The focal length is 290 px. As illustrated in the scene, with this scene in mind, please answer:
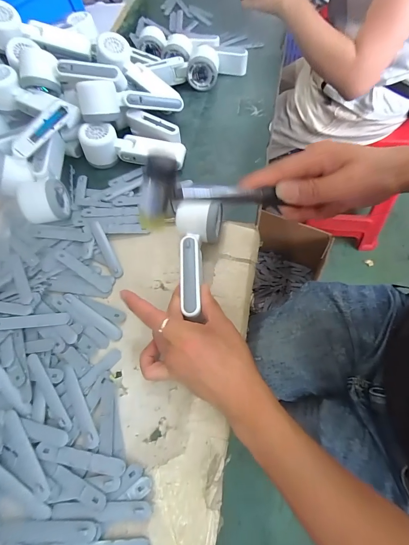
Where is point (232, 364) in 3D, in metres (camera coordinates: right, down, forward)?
(0.027, 0.089, 0.283)

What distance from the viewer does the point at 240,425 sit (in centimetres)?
27.2

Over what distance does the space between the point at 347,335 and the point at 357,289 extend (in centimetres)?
9.0

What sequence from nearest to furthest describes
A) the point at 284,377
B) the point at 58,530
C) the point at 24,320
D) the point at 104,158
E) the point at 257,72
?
the point at 58,530 < the point at 24,320 < the point at 284,377 < the point at 104,158 < the point at 257,72

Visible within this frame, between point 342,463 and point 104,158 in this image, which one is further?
point 104,158

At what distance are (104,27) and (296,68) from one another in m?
0.550

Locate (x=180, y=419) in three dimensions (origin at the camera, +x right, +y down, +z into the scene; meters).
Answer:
(-0.026, 0.159, 0.313)

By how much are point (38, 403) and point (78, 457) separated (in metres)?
0.075

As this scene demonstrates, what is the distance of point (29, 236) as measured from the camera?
0.427 m

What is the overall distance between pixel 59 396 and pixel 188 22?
827 mm

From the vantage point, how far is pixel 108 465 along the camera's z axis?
29.0 cm

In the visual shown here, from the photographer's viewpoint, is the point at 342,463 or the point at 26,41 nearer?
the point at 342,463

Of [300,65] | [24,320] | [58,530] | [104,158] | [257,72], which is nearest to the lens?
[58,530]

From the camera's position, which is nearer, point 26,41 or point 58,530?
point 58,530

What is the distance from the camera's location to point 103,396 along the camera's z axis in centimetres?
32.5

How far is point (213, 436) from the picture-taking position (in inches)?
12.01

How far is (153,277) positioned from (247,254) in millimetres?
132

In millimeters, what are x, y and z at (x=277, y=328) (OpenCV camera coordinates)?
(112, 85, 443)

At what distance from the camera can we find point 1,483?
0.284 m

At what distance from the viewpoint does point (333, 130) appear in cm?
77.6

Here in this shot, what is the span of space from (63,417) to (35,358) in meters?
0.074

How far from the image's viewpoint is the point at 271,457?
25.8 cm

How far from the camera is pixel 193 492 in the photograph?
0.924 ft
